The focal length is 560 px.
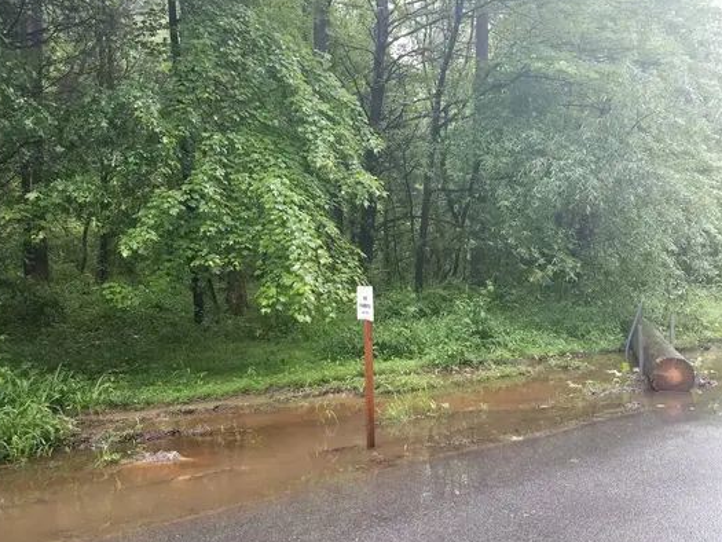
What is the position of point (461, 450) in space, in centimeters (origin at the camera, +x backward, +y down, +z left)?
(-589, 190, -107)

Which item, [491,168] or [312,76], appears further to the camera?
[491,168]

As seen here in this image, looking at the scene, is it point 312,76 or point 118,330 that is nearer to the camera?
point 312,76

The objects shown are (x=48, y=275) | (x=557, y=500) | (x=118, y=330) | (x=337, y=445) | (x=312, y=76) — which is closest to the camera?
(x=557, y=500)

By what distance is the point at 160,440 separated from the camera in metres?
6.46

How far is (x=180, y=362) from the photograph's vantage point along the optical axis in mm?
9445

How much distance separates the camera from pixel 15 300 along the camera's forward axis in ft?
37.5

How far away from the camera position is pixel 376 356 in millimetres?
9516

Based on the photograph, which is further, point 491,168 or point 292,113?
point 491,168

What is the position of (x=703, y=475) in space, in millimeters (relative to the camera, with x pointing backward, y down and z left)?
(-5047, 1874, -3143)

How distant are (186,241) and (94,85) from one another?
3367 mm

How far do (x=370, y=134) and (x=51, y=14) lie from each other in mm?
6208

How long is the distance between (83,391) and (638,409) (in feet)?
24.1

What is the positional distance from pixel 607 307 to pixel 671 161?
10.7 ft

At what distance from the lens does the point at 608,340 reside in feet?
35.7

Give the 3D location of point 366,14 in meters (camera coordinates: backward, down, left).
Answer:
(-14.33, -6.58, -0.15)

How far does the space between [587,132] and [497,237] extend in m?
2.83

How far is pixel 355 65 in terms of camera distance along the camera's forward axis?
576 inches

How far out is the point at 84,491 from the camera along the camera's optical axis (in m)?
5.18

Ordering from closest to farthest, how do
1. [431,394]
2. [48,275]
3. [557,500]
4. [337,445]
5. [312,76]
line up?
[557,500] → [337,445] → [431,394] → [312,76] → [48,275]

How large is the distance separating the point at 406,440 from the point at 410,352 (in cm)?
346

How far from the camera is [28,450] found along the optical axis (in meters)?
5.96

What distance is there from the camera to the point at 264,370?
903 centimetres
